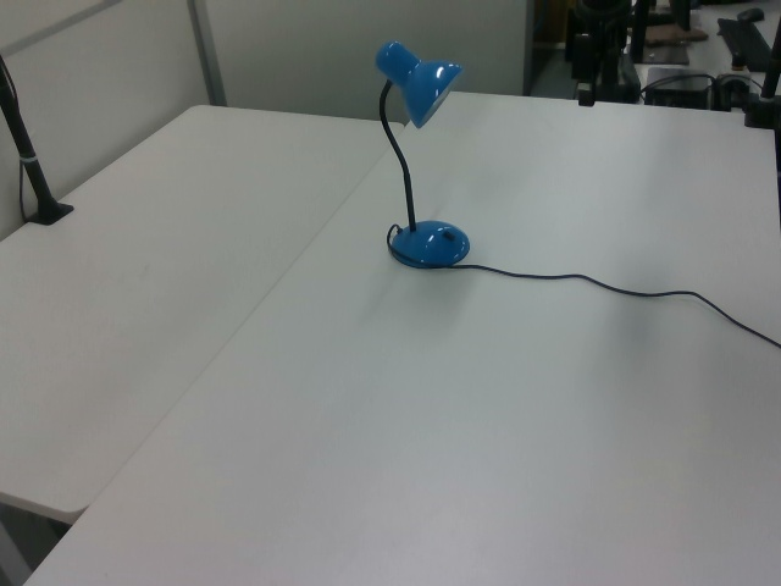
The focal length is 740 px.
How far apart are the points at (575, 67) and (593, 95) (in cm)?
5.4
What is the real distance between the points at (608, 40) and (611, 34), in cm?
1.1
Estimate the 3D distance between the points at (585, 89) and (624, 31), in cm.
12.5
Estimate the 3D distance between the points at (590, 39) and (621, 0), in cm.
6.5
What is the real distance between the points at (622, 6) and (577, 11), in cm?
5.8
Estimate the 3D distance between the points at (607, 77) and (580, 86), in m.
0.10
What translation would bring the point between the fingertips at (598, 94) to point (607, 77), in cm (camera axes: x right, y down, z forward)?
2.0, -3.2, 2.5
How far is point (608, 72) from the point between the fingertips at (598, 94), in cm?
4.7
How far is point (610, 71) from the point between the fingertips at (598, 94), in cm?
4.8
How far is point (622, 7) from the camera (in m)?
0.97
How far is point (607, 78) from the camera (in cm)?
110.0
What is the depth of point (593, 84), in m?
1.02
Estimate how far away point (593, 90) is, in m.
1.02
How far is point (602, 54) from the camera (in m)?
1.00
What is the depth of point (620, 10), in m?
0.97
